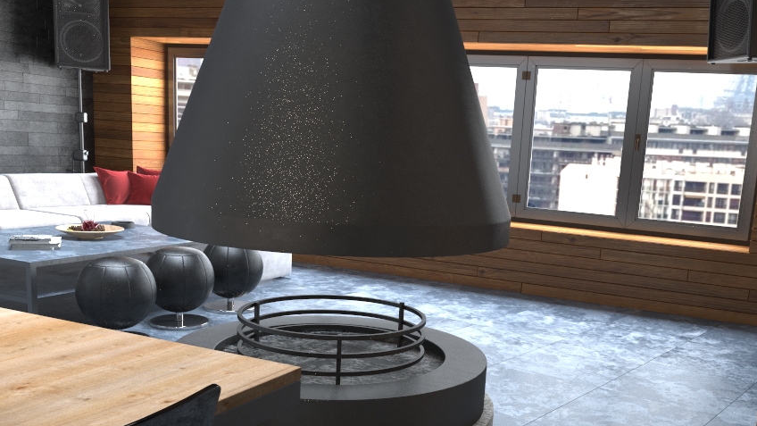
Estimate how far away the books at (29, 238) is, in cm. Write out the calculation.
Opposite edges: (9, 238), (57, 238)
Actual size ≈ 27.1 cm
Size in the image = 57 - 9 = 48 px
Focal length ≈ 790 px
Distance = focal length * actual size / size in the image = 790 * 27.1 / 48 = 446.0 cm
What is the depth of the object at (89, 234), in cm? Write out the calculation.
Opposite edges: (56, 229), (124, 229)
Actual size ≈ 43.1 cm
Size in the image = 124 - 56 = 68 px
Distance = focal length * actual size / size in the image = 790 * 43.1 / 68 = 500.7 cm
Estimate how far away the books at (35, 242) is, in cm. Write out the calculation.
Opposite edges: (8, 241), (60, 241)
Actual size ≈ 30.0 cm
Size in the image = 60 - 8 = 52 px
Distance = focal length * actual size / size in the image = 790 * 30.0 / 52 = 455.8 cm
